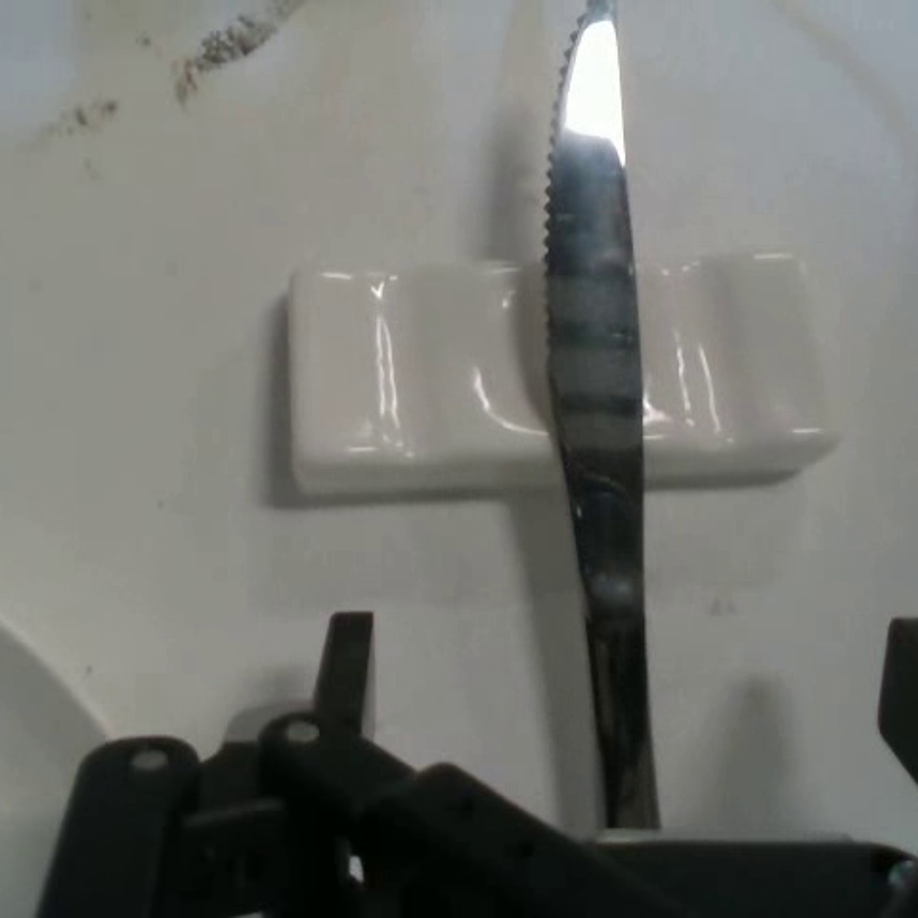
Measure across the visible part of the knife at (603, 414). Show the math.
Physical size ~ 1.5 cm
Endpoints: (556, 417), (642, 413)
Size in pixels = sqrt((642 - 556)**2 + (417 - 413)**2) = 86 px
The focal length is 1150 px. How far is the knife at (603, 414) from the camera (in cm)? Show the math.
Depth = focal length * physical size / size in pixels = 1150 * 1.5 / 86 = 20.1 cm
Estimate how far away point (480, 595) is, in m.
0.21
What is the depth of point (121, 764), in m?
0.12
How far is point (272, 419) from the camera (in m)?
0.22
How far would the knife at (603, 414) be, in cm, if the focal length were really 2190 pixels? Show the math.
Depth = focal length * physical size / size in pixels = 2190 * 1.5 / 86 = 38.2 cm
